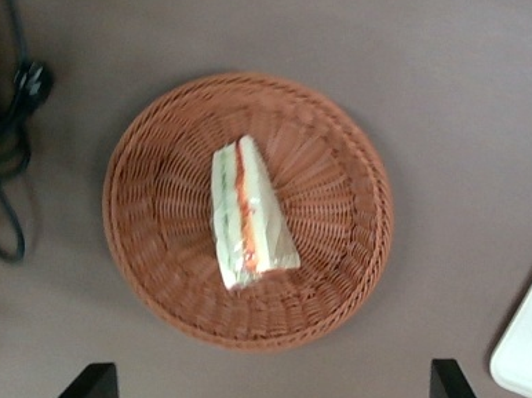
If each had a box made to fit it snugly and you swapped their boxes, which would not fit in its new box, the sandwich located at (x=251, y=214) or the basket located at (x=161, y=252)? the basket
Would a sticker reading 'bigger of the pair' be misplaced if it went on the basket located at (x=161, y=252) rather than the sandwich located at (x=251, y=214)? no
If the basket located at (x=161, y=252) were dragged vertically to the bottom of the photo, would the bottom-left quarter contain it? yes
